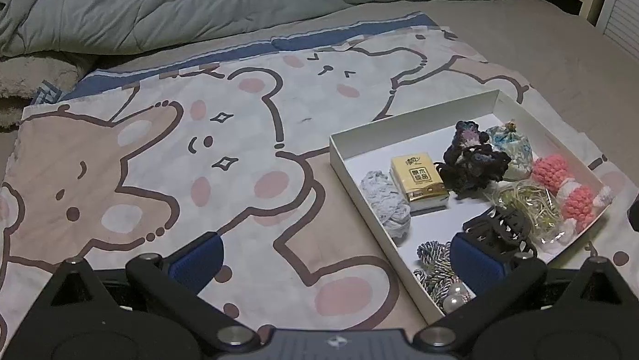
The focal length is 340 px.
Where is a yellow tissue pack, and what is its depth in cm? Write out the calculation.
Position in the image: (417, 181)
Opposite edges: (404, 155), (432, 208)
Span in the image = √((432 - 404)² + (208 - 155)²) = 60 px
Real span ≈ 7.7 cm
Depth = focal length · real span / span in the image = 340 · 7.7 / 60 = 43.6 cm
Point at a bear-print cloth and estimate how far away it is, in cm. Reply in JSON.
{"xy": [162, 151], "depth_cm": 46.8}
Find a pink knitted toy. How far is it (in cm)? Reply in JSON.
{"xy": [562, 185], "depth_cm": 39.2}
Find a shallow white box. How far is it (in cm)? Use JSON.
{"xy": [411, 117], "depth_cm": 48.4}
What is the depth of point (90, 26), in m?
0.566
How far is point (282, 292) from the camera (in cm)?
33.1
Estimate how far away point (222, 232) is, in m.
0.380
